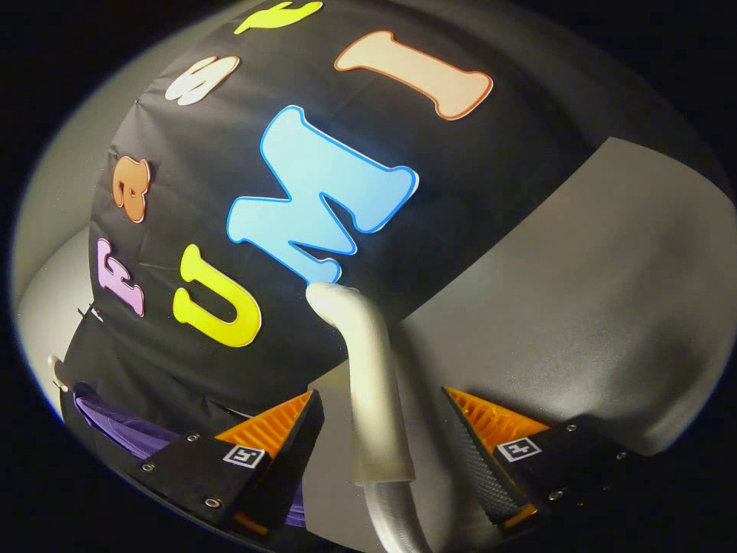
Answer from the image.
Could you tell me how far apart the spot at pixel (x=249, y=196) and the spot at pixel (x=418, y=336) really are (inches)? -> 18 in
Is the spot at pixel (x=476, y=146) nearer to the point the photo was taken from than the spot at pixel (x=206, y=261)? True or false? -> True
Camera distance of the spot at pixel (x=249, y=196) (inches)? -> 18 in
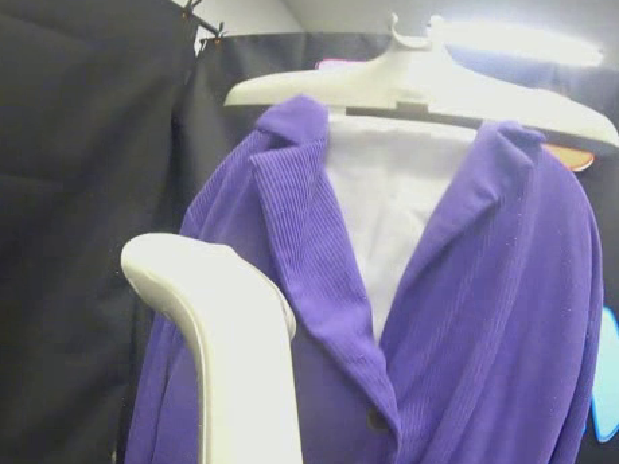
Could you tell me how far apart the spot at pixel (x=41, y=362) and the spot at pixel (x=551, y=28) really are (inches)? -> 139 in
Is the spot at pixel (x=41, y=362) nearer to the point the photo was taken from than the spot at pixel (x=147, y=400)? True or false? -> False
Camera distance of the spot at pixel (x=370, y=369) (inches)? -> 11 in
